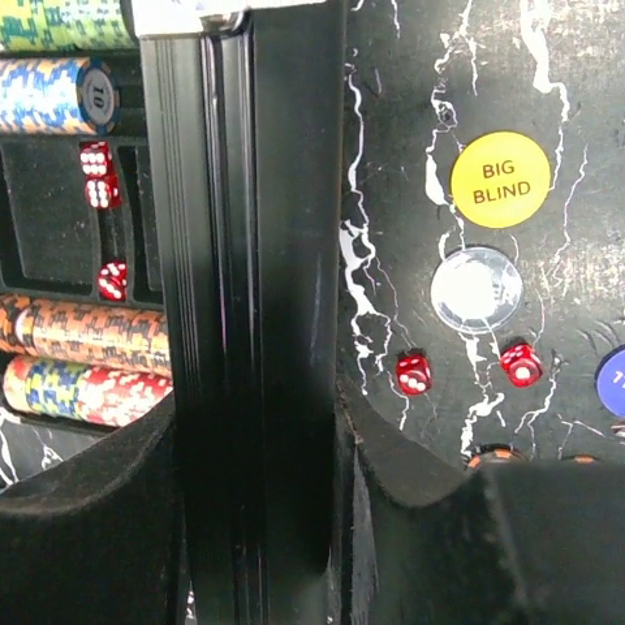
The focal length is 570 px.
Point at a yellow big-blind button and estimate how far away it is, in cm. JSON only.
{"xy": [503, 168], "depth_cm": 28.8}
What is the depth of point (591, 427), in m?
0.331
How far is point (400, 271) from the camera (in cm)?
32.7
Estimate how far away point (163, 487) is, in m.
0.095
